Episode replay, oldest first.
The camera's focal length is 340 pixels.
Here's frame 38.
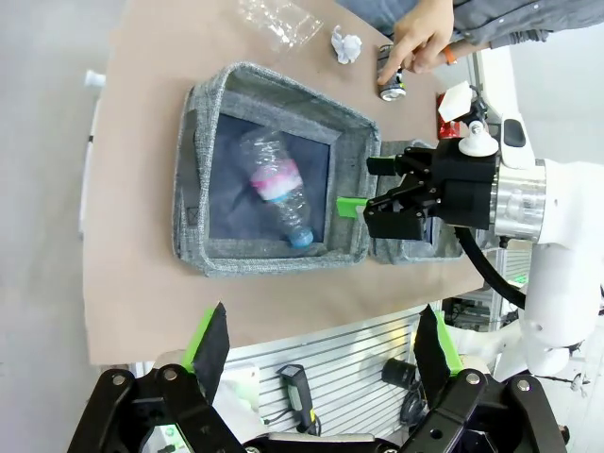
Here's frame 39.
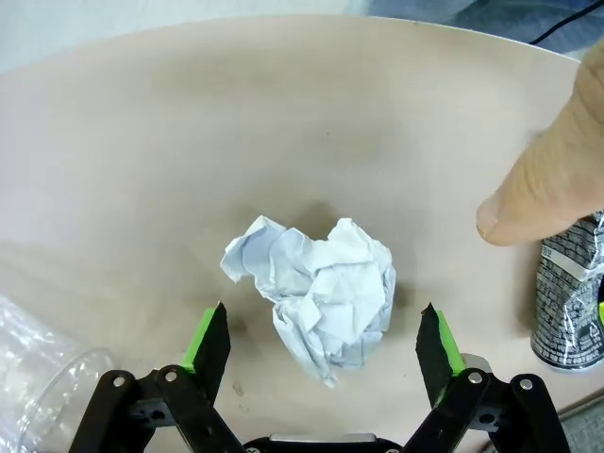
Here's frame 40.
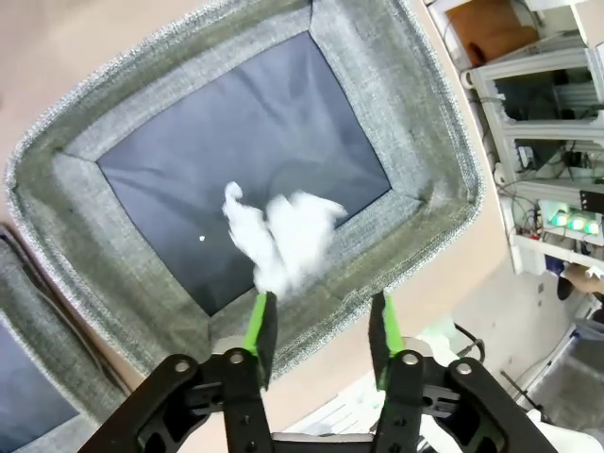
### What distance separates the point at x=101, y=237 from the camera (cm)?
22.7 cm

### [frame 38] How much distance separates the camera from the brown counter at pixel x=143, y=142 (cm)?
34.8 cm

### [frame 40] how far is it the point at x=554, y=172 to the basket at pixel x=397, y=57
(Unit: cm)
144.3 cm

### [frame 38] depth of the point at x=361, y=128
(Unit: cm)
51.5 cm

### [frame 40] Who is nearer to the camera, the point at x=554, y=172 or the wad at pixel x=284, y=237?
the wad at pixel x=284, y=237

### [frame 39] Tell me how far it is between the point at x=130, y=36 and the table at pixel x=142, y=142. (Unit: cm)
4.7 cm

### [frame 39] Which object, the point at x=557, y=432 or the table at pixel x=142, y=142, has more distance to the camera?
the table at pixel x=142, y=142

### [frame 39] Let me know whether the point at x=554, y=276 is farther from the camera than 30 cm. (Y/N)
N

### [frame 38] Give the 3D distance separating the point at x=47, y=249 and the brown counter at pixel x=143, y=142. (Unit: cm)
80.5 cm

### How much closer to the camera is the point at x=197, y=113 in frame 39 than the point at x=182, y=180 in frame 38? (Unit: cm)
22.8 cm

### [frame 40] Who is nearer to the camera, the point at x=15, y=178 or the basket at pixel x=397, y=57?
the point at x=15, y=178

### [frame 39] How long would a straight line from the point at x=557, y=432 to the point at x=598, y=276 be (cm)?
9.0 cm

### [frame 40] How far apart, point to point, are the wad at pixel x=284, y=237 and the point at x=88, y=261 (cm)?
15.5 cm

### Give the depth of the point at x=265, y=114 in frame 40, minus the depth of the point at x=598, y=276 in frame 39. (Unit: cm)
14.7 cm

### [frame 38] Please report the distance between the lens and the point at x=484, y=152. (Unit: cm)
28.3 cm

